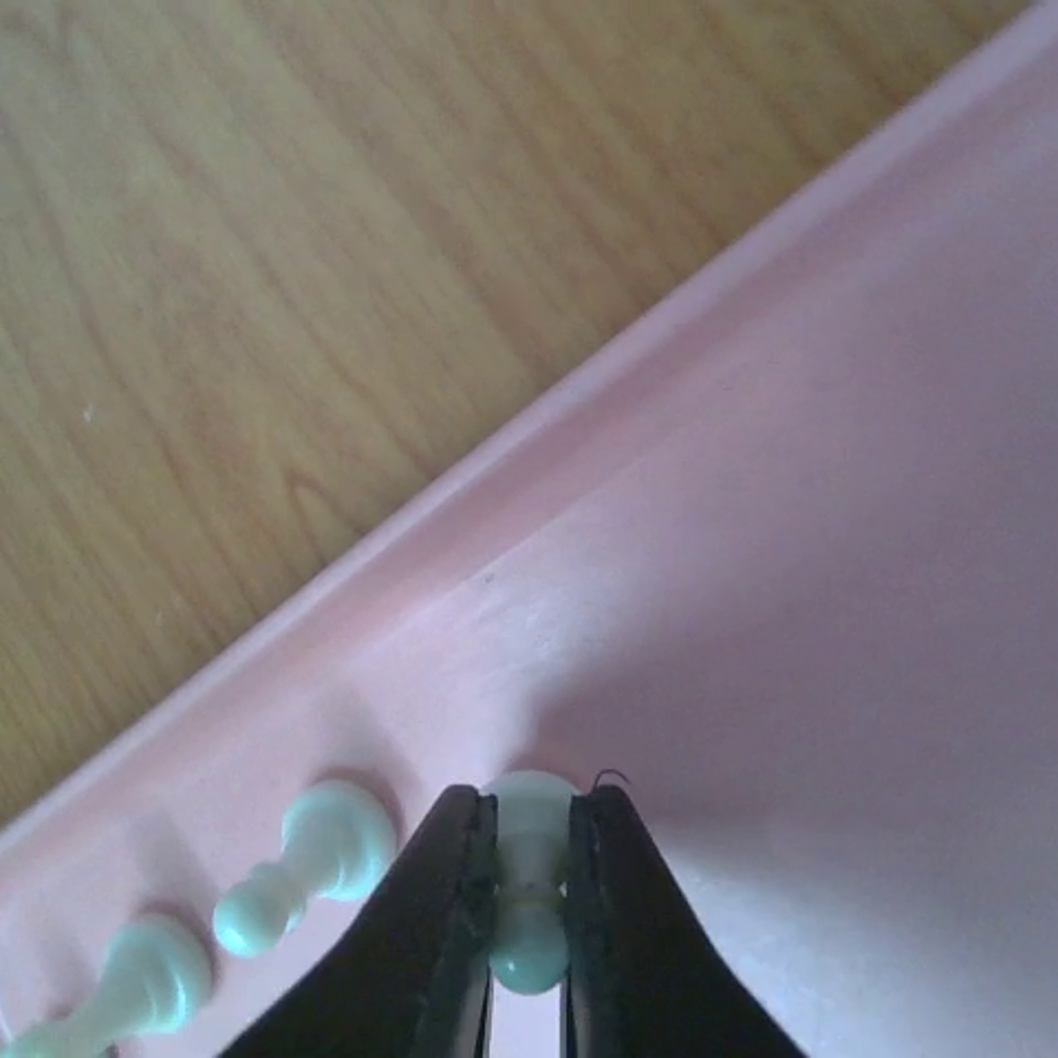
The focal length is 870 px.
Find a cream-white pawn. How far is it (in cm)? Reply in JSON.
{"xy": [340, 836], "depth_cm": 10.9}
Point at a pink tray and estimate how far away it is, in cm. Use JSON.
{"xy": [854, 560], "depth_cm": 8.7}
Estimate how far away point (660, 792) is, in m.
0.099
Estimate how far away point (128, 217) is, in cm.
11.6
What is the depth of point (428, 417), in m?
0.105
